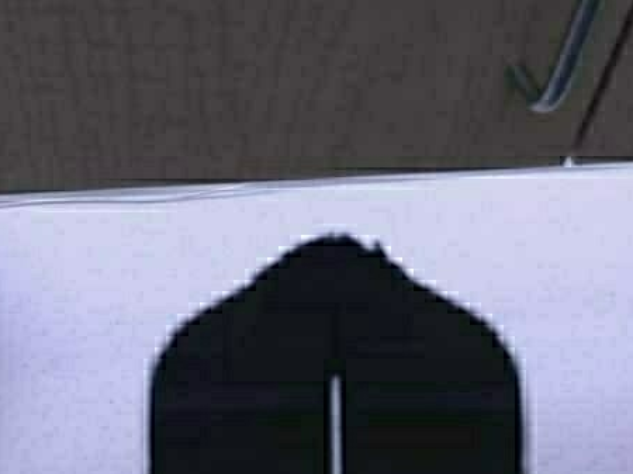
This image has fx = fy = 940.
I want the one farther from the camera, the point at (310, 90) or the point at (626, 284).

point at (626, 284)

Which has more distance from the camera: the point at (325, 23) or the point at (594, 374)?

point at (594, 374)

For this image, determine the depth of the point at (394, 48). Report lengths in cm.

30.0

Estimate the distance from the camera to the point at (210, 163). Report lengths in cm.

31.2

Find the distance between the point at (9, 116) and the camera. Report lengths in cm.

28.2

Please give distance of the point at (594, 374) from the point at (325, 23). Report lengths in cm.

46.7

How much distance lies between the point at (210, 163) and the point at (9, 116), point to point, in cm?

6.5

